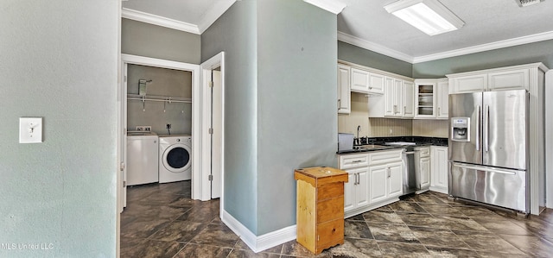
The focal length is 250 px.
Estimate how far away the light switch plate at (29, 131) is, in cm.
115.4
